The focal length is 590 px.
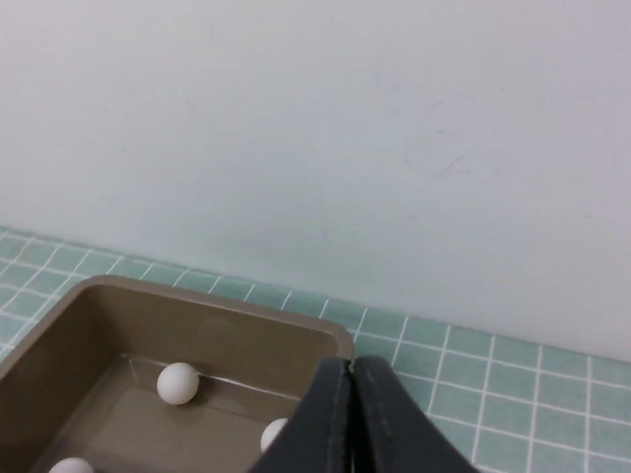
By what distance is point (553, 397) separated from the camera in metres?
0.559

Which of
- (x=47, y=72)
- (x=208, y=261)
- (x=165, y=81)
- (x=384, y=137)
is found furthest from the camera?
(x=208, y=261)

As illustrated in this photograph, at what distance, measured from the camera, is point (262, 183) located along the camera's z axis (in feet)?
2.006

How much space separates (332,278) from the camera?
2.213ft

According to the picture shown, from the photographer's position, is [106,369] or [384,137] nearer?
[384,137]

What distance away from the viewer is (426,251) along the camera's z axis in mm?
593

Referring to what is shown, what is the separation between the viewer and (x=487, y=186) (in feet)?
1.690

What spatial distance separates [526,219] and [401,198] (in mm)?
113

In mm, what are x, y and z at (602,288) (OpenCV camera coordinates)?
(265, 48, 545)

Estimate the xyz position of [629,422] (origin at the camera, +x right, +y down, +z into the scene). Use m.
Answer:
(0.284, 0.169, 0.532)

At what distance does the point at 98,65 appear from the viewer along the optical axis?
58.3cm

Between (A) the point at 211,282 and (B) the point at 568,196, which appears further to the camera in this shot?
(A) the point at 211,282

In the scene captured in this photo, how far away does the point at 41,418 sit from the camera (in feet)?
1.861

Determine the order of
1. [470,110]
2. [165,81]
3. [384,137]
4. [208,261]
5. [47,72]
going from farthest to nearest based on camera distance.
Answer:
[208,261]
[47,72]
[165,81]
[384,137]
[470,110]

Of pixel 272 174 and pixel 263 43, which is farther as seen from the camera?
pixel 272 174

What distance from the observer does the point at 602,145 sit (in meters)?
0.452

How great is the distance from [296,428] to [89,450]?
22.21 inches

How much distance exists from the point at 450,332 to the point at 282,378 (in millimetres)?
185

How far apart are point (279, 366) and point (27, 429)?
9.25 inches

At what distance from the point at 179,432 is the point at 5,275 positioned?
1.297 ft

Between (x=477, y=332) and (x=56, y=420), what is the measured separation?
43.0cm

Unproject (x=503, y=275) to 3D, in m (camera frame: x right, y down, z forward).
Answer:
(0.183, 0.038, 0.578)

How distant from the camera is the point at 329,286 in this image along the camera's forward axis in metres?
0.686
